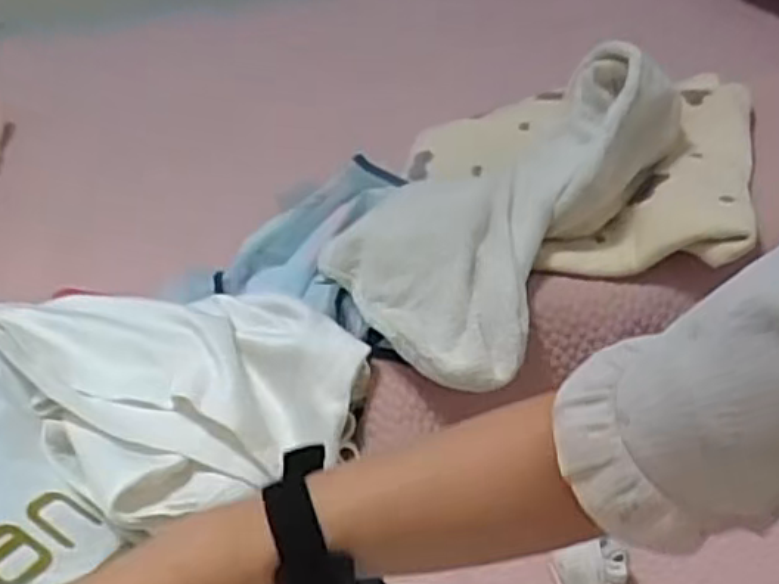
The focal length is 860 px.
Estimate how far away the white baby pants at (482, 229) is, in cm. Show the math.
Edges: (386, 340), (672, 83)
True span ≈ 31.3 cm
Span in pixels = √((672 - 386)² + (340 - 83)²) = 385 px
Distance = focal length · true span / span in pixels = 860 · 31.3 / 385 = 69.9 cm
